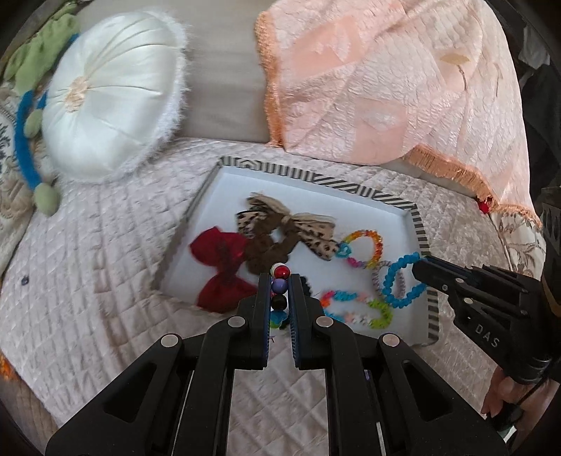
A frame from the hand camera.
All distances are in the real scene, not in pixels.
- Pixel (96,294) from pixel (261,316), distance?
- about 10.0in
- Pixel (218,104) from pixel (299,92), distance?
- about 6.9in
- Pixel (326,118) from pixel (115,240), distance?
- about 16.4in
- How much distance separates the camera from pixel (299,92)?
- about 12.5in
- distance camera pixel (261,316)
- about 3.3in
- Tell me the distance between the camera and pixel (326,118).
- about 14.5in
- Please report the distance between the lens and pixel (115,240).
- about 9.8in
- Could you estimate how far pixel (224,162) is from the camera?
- about 12.8in
